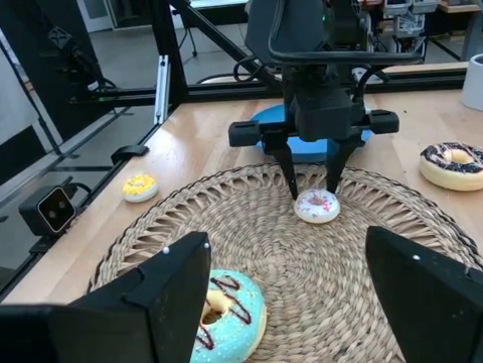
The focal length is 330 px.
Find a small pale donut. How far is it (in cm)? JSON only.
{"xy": [315, 203], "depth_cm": 35.4}
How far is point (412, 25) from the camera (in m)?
1.948
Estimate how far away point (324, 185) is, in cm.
40.3
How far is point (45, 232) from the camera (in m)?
0.366
